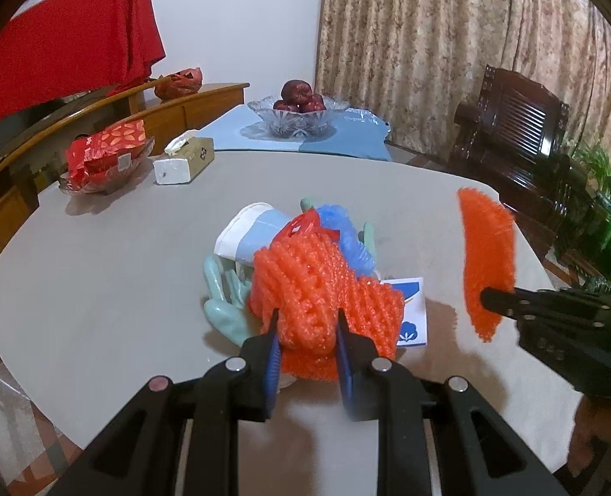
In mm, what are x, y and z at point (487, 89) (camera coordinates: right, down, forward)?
(1261, -1127, 1179)

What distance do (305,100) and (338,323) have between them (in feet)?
2.082

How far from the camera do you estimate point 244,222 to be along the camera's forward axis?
0.696 feet

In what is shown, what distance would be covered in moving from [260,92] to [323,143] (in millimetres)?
1643

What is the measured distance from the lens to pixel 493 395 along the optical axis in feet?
0.553

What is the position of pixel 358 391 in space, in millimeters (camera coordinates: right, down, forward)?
(16, 43, 67)

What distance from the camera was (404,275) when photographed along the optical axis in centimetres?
28.8

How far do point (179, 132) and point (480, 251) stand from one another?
1.322 metres

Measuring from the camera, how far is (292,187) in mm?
432

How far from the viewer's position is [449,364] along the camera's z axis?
0.202 meters

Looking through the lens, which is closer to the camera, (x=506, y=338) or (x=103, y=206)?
(x=506, y=338)

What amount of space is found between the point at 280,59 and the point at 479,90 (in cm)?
165.0

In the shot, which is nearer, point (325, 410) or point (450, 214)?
point (325, 410)

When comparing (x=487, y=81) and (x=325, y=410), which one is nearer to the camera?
(x=325, y=410)

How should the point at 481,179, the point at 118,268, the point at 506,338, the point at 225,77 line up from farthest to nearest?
the point at 225,77, the point at 481,179, the point at 118,268, the point at 506,338

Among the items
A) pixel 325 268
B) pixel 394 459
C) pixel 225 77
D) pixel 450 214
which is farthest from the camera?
pixel 225 77

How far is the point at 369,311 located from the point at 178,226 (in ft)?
1.051

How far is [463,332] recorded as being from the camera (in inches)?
8.96

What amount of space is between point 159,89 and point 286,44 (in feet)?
4.356

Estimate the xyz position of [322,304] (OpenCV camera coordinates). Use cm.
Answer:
(0.8, 2.4, 10.9)

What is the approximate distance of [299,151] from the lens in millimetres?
556

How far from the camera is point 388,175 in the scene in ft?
1.580

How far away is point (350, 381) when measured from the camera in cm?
7.0
